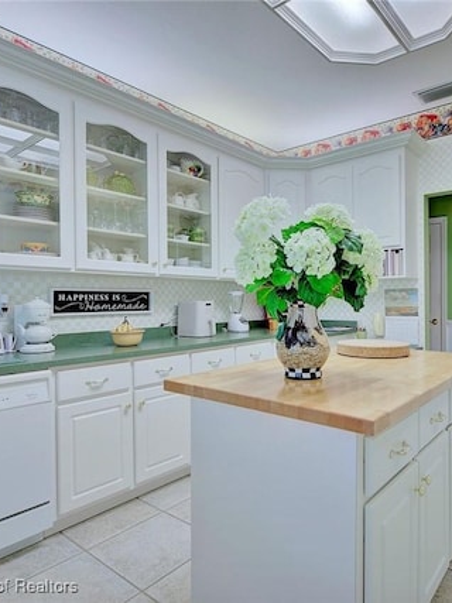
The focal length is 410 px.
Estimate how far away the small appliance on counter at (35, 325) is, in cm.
235.7
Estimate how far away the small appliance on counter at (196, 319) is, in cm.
325.6
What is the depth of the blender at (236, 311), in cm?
365.3
